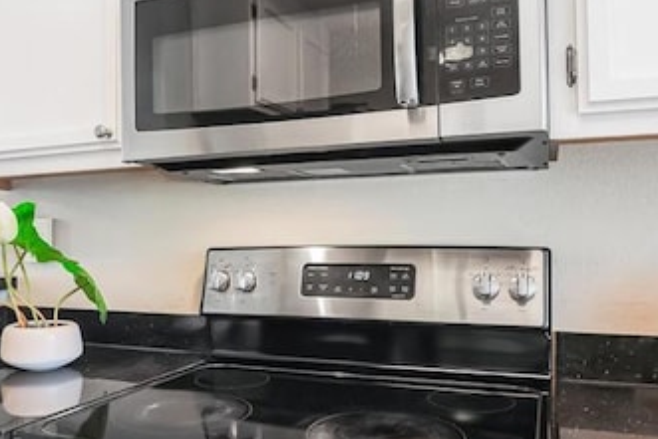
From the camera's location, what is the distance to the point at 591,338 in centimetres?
120

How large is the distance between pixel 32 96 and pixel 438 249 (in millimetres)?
928

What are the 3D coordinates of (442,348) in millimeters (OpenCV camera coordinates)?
(230, 264, 1239)

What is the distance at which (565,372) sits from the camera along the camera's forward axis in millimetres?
1210

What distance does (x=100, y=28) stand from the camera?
126 cm

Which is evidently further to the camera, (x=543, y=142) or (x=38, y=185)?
(x=38, y=185)

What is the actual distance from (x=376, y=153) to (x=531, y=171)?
357 mm

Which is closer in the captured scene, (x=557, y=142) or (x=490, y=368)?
(x=557, y=142)

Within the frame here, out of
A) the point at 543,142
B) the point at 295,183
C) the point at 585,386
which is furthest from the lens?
the point at 295,183

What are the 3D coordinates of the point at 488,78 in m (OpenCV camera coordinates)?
(0.24, -0.21, 0.94)

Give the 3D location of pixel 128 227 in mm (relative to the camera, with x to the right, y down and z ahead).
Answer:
(-527, 23, 1586)

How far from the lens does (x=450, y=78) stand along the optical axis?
0.95 m

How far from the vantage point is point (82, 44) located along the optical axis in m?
1.27

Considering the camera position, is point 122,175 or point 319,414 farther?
point 122,175

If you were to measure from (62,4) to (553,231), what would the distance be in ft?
3.69

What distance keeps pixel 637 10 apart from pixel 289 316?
0.86 metres

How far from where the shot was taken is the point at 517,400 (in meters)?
1.11

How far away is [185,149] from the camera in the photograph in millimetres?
1127

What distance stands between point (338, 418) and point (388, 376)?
0.96 ft

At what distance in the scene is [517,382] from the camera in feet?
3.90

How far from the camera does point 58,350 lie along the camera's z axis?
130 centimetres

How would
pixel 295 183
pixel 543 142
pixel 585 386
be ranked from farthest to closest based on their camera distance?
pixel 295 183
pixel 585 386
pixel 543 142

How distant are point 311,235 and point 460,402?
51cm
